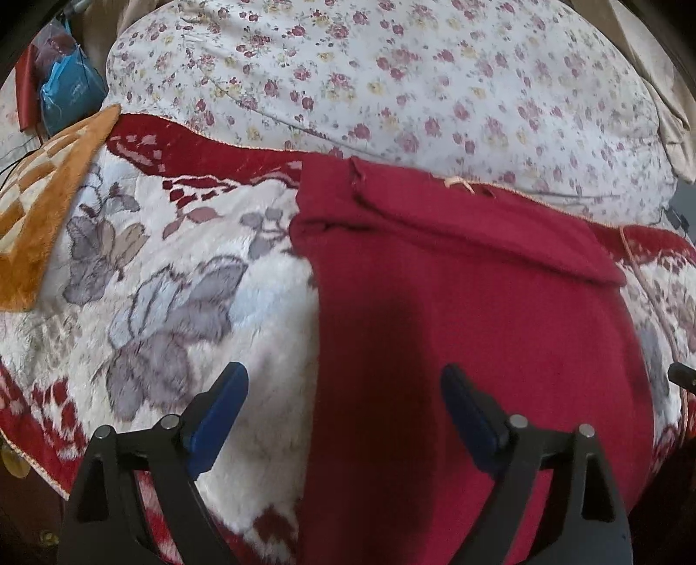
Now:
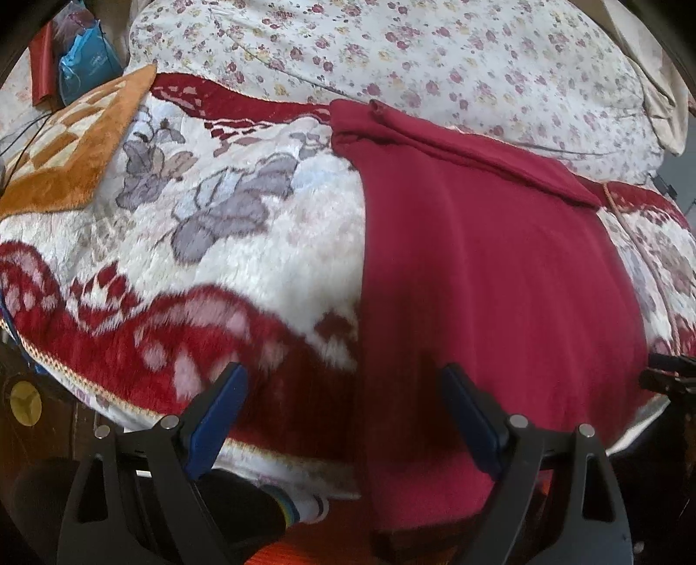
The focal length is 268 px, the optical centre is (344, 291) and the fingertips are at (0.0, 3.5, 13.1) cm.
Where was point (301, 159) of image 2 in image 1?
[251, 261]
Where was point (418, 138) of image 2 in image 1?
[405, 221]
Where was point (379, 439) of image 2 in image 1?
out of view
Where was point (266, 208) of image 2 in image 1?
[191, 369]
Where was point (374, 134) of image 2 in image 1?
[347, 221]
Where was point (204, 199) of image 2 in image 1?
[137, 322]
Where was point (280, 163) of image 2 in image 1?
[217, 279]
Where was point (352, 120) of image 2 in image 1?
[321, 198]
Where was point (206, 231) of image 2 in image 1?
[135, 382]
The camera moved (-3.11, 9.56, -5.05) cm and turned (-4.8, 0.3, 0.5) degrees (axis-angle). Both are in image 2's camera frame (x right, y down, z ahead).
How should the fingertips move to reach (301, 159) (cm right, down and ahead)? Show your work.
Same point in image 1: (251, 261)
Lens distortion: too large to triangulate
Depth ~ 25.0 cm
Right of the camera ~ -4.4 cm
Down from the camera ~ -13.6 cm
Offset = (right, down, depth) - fingertips = (-4.4, -13.6, 25.0) - (0.0, 3.5, 13.1) = (-4.4, -17.1, 11.9) cm
Between the fingers? no
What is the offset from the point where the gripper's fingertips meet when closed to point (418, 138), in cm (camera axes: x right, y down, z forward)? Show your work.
Same point in image 1: (405, 221)
Lens distortion: too large to triangulate
Depth ~ 24.8 cm
Right of the camera ~ 8.1 cm
Down from the camera ~ -16.6 cm
Offset = (right, down, depth) - fingertips = (8.1, -16.6, 24.8) - (0.0, 3.5, 13.1) = (8.1, -20.1, 11.7) cm
Between the fingers? no
